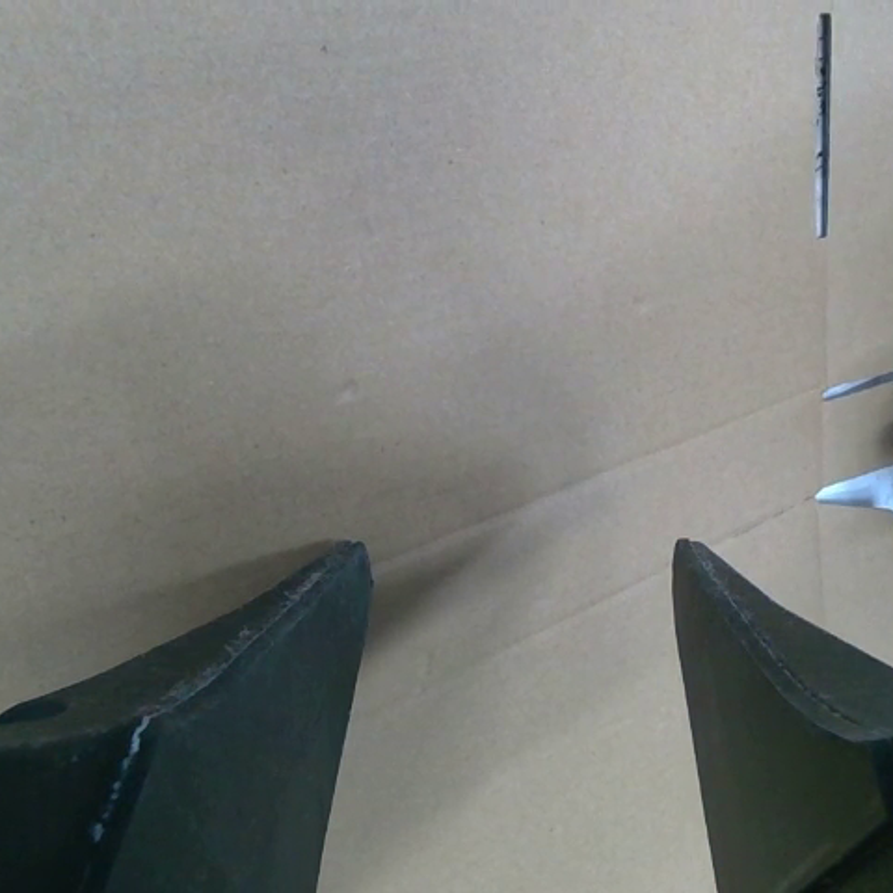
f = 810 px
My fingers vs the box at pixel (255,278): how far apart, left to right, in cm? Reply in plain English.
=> The left/right displacement of the box at pixel (255,278) relative to the tool tip is 4.1cm to the left.
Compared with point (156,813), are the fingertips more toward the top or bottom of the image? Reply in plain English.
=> The fingertips are closer to the top edge than point (156,813).
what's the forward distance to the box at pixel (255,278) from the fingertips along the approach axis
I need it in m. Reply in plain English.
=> The approach-axis offset between the TCP and the box at pixel (255,278) is 0.024m.
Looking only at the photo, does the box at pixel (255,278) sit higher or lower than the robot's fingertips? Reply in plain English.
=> In the photo, the box at pixel (255,278) appears higher than the robot's fingertips.
